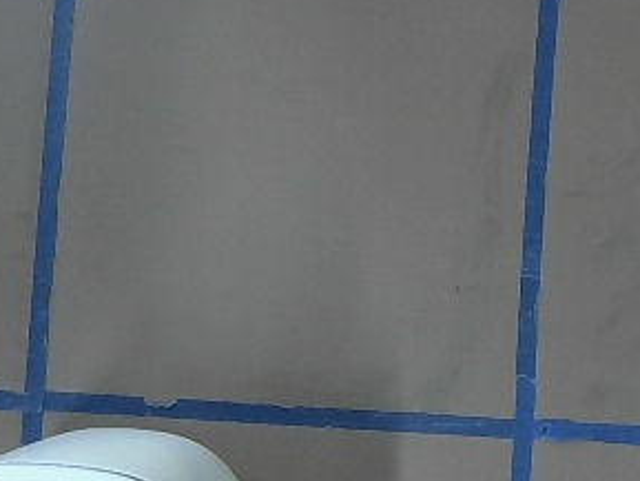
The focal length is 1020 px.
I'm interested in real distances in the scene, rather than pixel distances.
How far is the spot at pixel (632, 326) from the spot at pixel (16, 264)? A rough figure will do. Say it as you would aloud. thirty-one centimetres
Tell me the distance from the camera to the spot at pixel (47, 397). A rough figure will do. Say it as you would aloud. fifty-three centimetres
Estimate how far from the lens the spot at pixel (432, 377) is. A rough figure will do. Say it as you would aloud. fifty-one centimetres
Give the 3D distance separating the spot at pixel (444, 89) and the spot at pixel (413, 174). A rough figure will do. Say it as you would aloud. five centimetres
